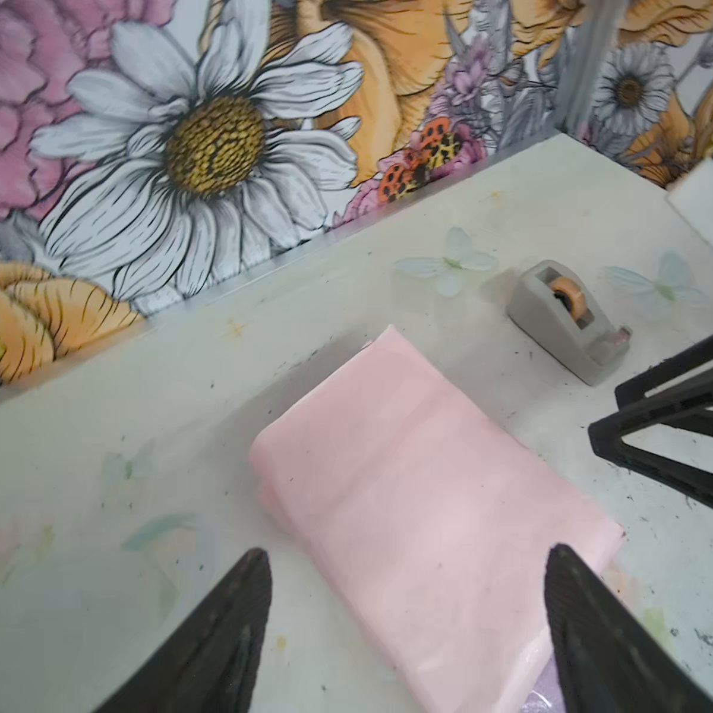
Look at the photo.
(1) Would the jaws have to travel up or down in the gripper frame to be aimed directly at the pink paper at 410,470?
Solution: down
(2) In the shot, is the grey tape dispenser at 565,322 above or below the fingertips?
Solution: above
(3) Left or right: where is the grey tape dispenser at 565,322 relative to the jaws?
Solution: right
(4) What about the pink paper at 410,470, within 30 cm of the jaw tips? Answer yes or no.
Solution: yes
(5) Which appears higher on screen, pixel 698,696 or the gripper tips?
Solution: the gripper tips
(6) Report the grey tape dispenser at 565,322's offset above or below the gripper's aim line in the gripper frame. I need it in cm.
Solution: down: 6.5 cm
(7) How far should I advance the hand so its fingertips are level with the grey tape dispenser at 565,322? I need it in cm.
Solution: 28.4 cm
